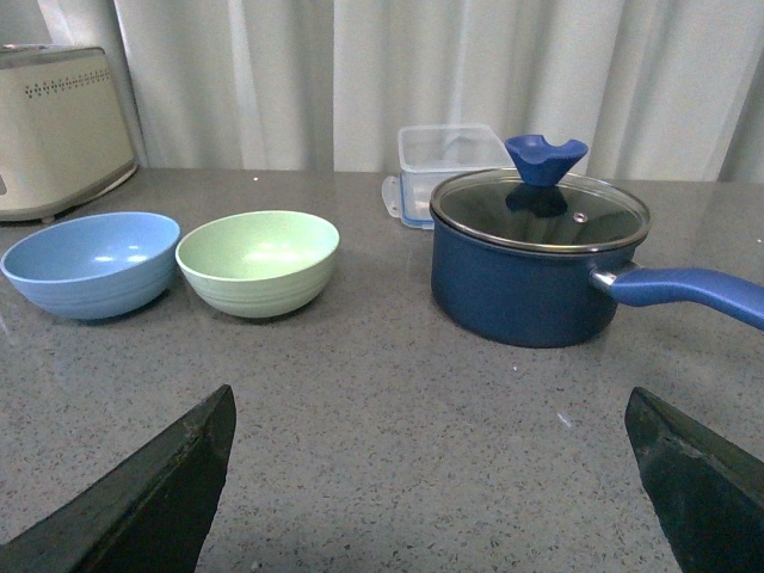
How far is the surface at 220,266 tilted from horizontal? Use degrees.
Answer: 58
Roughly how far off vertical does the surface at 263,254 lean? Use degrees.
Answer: 35
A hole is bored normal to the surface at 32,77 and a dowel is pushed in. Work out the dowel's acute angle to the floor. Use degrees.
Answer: 2
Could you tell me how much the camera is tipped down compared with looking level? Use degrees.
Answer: 31
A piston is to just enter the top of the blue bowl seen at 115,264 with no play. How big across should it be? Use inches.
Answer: 5.1
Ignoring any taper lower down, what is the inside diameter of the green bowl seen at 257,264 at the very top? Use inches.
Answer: 5.0
